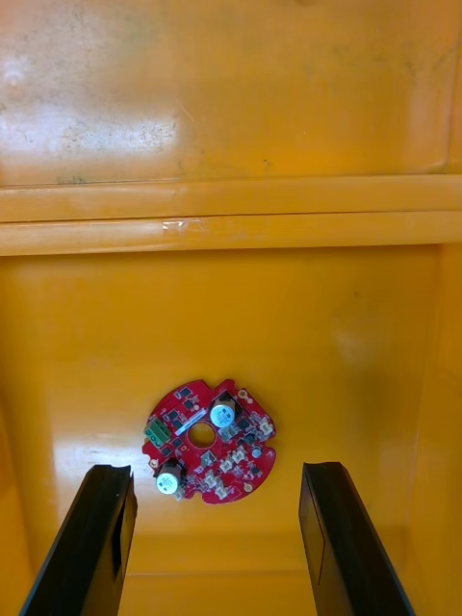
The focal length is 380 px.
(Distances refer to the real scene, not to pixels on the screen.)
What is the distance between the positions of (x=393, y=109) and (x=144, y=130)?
0.146 metres

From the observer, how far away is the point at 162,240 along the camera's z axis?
6.87 inches

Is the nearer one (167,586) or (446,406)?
(446,406)

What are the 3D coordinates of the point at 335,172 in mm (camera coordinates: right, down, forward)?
(69, -76, 227)

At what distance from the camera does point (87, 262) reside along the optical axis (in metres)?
0.241

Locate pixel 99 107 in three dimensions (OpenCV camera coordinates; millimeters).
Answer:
(-71, -112, 219)

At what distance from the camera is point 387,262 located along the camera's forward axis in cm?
23.9

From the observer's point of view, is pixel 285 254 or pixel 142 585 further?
pixel 142 585

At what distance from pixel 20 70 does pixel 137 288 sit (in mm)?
142

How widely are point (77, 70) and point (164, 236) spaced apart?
0.406 ft

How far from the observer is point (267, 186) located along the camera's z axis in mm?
168

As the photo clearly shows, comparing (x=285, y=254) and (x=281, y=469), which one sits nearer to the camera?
(x=285, y=254)

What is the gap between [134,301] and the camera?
24.7 cm

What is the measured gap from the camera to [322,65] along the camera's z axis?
21.3 centimetres

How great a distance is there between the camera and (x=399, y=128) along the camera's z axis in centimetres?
22.1

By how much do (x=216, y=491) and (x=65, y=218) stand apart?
0.208 m

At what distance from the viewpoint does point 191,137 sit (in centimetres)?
22.3
